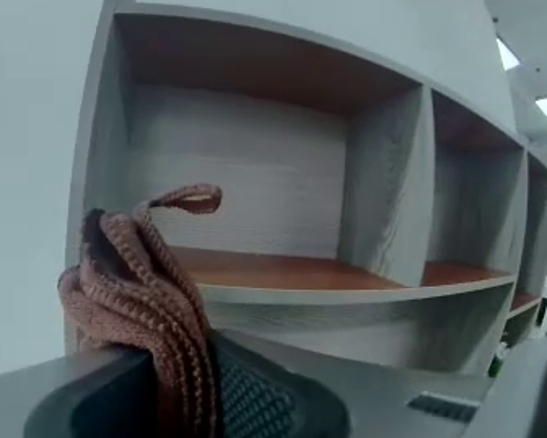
Need depth of pixel (347,13) from the camera.

About 14.6 inches.

Which sits further from the lens, pixel (334,319) or pixel (341,90)?

Pixel (334,319).

Measure how much further back pixel (109,52) is relative to pixel (204,425).

About 1.7 inches.

Please estimate how far pixel (347,13) lies from pixel (204,425).

About 21.8 inches.

How far from the camera would you say pixel (350,342) is?

About 16.0 inches.

the camera and pixel (370,70) less than 4 inches apart? (Y/N)

N.

What is the distance between pixel (370,70) and pixel (334,319), measured point to point?

About 13.1 inches.

